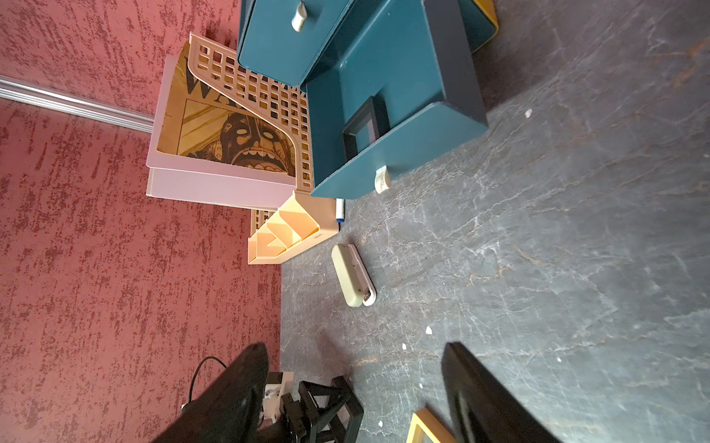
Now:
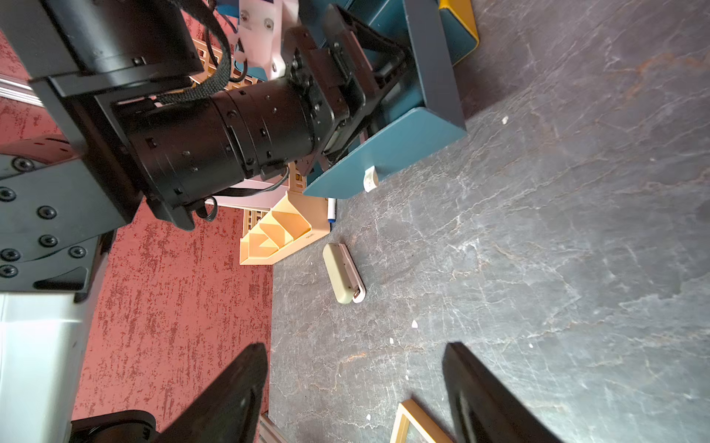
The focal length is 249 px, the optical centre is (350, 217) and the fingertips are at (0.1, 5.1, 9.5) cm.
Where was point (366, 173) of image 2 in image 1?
[377, 173]
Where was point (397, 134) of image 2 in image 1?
[411, 131]
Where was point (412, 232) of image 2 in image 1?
[425, 233]
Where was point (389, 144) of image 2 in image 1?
[403, 143]
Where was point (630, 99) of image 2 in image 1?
[679, 86]
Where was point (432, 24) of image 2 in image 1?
[450, 9]
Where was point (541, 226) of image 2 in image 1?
[570, 230]
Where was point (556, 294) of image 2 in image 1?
[589, 304]
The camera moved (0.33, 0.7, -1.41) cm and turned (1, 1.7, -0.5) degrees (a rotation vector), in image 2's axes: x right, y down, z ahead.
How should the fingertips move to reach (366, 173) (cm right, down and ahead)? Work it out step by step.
In image 1: (377, 173)
Lens distortion: small
Corrected for the turn = (377, 173) rotated by (-1, -1.7, 0.5) degrees = (370, 178)
Shift in y = 178 − 173 = 5 px, too small to triangulate
Depth by eye ≈ 26.0 cm
Right of the camera ≈ 1.7 cm
Down from the camera ≈ -4.3 cm
Offset = (right, down, depth) − fingertips = (1.7, -4.3, 26.0) − (0.1, 5.1, 9.5) = (1.6, -9.4, 16.5) cm
Between the fingers? no
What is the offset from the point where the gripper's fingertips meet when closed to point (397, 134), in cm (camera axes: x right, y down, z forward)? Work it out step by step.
In image 1: (411, 131)
Lens distortion: small
Corrected for the turn = (411, 131) rotated by (-1, -1.7, 0.5) degrees = (404, 137)
Shift in x = 404 − 397 = 7 px, too small to triangulate
Depth by eye ≈ 20.3 cm
Right of the camera ≈ 3.8 cm
Down from the camera ≈ -6.3 cm
Offset = (right, down, depth) − fingertips = (3.8, -6.3, 20.3) − (0.1, 5.1, 9.5) = (3.7, -11.4, 10.8) cm
Between the fingers? no
